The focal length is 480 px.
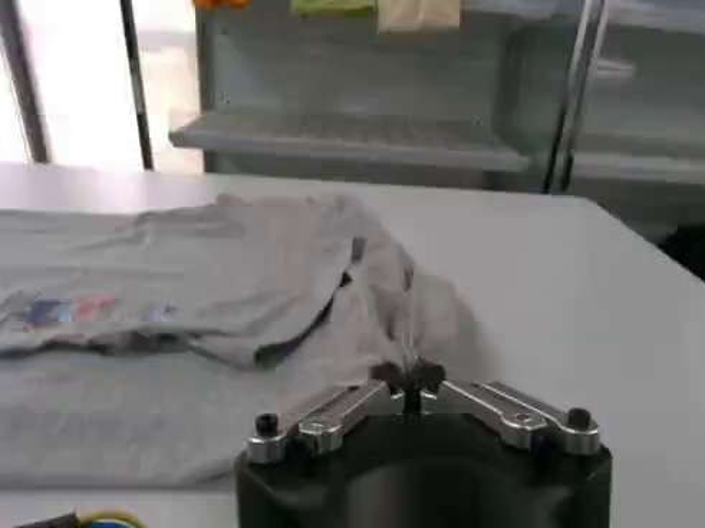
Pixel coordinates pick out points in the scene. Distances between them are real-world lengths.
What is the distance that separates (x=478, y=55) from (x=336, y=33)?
0.43 metres

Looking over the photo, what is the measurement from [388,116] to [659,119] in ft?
2.94

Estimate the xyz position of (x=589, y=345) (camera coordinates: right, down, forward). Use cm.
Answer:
(18.1, 6.2, 34.6)

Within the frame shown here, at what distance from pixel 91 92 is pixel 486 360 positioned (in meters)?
1.87

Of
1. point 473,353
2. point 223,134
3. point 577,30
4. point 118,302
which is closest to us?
point 473,353

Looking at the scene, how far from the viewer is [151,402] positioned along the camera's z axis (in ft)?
0.90

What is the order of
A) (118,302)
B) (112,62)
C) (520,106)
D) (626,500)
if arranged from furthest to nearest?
1. (112,62)
2. (520,106)
3. (118,302)
4. (626,500)

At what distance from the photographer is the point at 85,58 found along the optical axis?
1704 millimetres

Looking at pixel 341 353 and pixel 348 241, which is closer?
pixel 341 353

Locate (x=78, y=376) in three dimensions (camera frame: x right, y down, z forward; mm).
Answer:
(-159, 66, 290)

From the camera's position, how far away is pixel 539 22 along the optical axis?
1.25 metres

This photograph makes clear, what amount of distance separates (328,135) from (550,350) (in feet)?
3.35

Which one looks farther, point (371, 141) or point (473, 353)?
point (371, 141)

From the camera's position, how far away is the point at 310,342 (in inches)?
12.77

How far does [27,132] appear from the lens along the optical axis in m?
1.81

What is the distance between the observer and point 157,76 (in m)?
1.69

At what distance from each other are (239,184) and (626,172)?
3.417 feet

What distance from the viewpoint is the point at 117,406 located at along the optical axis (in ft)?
0.88

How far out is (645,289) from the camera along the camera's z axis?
17.03 inches

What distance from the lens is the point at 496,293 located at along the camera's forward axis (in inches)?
16.21

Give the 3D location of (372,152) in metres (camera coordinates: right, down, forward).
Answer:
(0.053, -0.276, 1.193)

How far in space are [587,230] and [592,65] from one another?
629 mm
